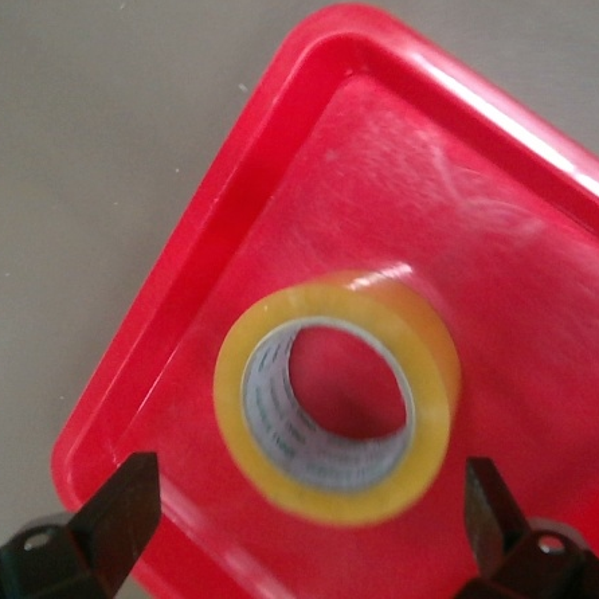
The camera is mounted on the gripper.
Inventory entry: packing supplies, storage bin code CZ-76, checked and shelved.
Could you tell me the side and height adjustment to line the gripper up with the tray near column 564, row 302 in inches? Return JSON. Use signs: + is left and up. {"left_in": -4.3, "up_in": 1.6}
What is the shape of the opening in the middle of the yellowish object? Round
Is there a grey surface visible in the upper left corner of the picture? Yes, a grey surface is visible in the upper left corner.
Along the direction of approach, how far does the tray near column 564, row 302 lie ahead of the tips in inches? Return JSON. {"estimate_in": 3.2}
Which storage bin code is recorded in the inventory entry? CZ-76
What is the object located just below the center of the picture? It is a roll of adhesive tape.
